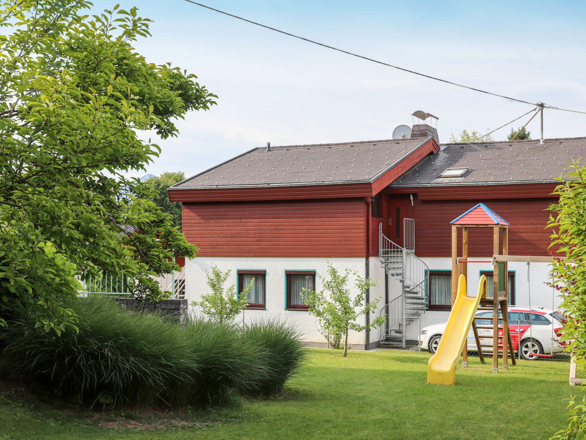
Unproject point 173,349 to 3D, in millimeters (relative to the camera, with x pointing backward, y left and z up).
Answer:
(-8688, 1708, -1851)

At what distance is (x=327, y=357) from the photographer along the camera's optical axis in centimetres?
1725

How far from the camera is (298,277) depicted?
20.6 meters

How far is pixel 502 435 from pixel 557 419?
1.53 metres

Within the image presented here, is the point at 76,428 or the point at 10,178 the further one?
the point at 76,428

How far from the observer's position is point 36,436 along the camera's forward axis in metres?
6.92

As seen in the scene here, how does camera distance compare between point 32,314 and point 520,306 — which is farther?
point 520,306

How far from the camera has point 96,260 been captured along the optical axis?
6.63 m

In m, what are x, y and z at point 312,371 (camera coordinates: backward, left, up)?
(-14.44, -0.45, -3.58)

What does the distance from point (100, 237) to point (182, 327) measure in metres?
3.89

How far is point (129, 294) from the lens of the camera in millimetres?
17375

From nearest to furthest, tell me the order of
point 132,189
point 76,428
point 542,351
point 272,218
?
point 76,428 < point 132,189 < point 542,351 < point 272,218

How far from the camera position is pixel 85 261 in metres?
7.25

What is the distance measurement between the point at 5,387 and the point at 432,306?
15096mm

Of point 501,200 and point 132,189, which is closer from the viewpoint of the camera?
point 132,189

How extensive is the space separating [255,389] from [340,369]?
4576 mm

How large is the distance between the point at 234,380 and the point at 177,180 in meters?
52.7

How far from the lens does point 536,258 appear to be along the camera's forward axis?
13.5 meters

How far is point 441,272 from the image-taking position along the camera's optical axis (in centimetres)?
2055

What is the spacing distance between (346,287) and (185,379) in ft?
37.1

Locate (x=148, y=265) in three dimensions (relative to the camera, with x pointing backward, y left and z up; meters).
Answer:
(-9.16, 2.17, -0.69)

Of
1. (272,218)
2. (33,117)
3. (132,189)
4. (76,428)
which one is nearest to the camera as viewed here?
(33,117)

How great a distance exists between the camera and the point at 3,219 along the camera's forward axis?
6.63 metres
